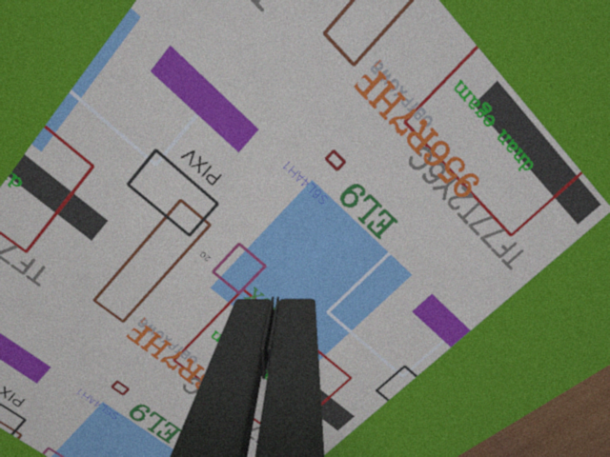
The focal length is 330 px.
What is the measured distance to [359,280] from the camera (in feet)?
0.529

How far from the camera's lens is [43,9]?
13.0cm

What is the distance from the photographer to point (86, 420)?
17.8cm

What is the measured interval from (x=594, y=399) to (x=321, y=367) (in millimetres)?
1326

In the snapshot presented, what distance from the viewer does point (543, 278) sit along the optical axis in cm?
16.3

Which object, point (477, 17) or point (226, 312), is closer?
point (477, 17)

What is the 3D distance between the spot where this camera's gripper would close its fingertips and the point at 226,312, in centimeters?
6.5

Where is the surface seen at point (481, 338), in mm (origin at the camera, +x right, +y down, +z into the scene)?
(91, 57, 171)

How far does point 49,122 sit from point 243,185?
85 millimetres

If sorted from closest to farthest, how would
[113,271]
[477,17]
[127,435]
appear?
[477,17]
[113,271]
[127,435]

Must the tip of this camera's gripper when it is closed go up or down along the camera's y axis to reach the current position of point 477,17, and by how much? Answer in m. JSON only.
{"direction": "up", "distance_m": 0.111}

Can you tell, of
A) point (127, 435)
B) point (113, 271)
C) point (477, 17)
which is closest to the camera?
point (477, 17)

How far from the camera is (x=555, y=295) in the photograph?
16.5 cm

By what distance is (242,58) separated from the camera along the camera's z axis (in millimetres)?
136

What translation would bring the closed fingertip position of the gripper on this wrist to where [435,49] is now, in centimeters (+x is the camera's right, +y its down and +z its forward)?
(6.3, -10.0, 2.8)

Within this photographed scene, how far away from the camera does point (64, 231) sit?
6.00 inches

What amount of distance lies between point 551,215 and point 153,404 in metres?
0.220

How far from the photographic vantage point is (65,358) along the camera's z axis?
0.169 metres

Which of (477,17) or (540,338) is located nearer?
(477,17)

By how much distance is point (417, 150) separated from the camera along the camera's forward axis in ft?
0.480

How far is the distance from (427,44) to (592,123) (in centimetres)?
8.1

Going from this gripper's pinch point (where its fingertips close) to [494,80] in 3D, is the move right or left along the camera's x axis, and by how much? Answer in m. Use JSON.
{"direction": "right", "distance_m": 0.089}

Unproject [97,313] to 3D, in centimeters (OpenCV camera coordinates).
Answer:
(-10.2, 4.2, 16.3)

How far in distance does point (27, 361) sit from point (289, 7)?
20.9 centimetres

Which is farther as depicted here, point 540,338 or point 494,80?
point 540,338

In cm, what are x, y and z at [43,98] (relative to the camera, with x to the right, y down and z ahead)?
(-10.9, -5.4, 13.8)

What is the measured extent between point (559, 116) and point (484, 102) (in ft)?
0.113
